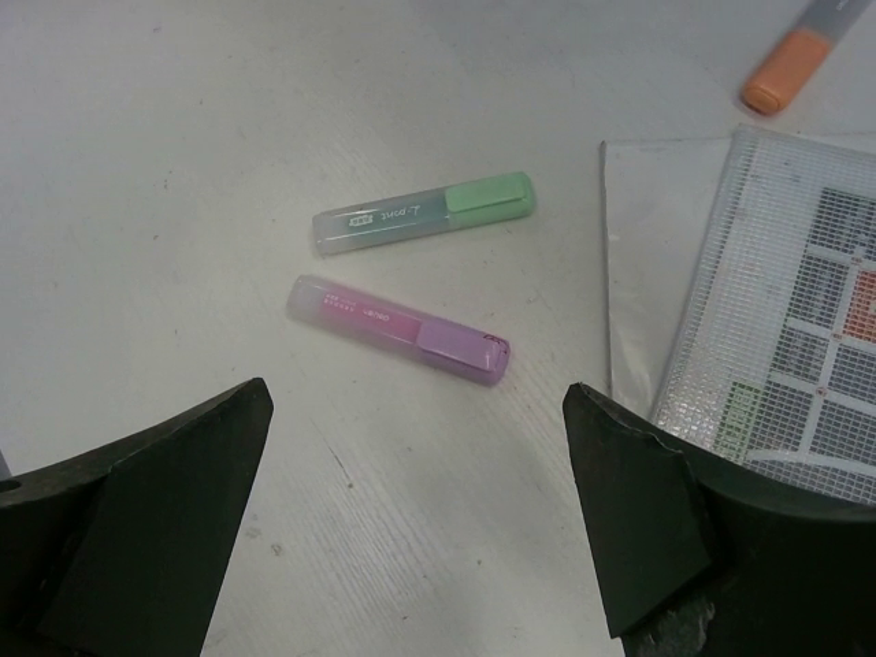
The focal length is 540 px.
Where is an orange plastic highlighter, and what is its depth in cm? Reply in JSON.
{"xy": [789, 67], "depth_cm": 27.3}
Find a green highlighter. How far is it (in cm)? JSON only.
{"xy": [494, 199], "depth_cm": 27.5}
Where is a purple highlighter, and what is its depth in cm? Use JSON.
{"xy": [472, 355], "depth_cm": 25.9}
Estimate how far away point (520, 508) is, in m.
0.256
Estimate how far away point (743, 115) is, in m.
0.285
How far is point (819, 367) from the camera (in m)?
0.240
